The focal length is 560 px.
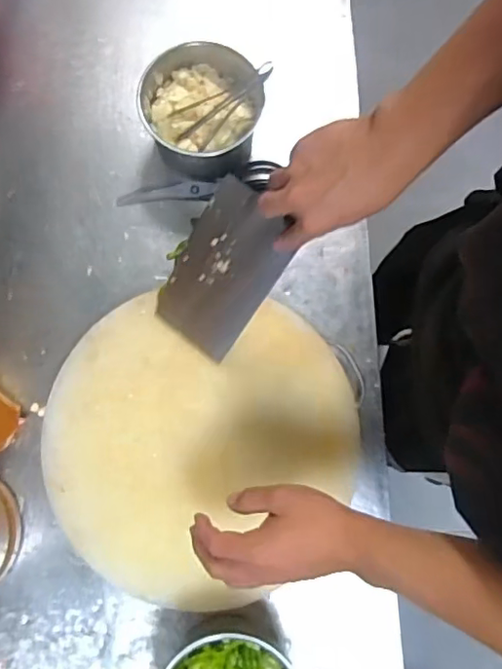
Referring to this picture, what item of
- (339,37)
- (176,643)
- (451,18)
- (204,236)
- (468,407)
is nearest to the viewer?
(468,407)

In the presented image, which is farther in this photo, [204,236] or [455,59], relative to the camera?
[204,236]

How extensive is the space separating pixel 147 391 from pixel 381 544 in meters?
0.318

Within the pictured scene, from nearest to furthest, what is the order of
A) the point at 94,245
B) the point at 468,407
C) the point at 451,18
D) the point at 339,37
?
the point at 468,407, the point at 94,245, the point at 339,37, the point at 451,18

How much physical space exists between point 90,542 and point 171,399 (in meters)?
0.187

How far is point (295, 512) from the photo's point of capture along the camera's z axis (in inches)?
19.20

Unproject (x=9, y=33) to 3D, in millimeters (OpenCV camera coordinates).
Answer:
(-331, -413, 722)

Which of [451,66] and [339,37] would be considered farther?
[339,37]

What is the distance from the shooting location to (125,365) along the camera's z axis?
2.177ft

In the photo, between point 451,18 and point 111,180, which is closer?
point 111,180

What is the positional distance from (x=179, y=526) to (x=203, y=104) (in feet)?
1.665

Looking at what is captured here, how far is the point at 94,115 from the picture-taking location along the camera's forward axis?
2.459 feet

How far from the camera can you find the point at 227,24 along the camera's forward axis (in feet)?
2.587

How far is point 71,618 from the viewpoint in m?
0.657

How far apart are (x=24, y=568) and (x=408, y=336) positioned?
0.523m

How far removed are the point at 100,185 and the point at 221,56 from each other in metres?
0.230

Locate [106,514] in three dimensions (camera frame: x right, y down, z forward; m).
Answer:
(-0.168, 0.204, 0.648)

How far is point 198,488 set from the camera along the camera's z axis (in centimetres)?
65.0

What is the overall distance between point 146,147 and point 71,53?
0.173 meters

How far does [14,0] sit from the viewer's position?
2.382 ft

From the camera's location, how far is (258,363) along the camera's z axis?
26.54 inches

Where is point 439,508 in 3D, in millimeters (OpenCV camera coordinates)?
(235, 216, 728)

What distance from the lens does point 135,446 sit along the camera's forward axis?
0.653 metres
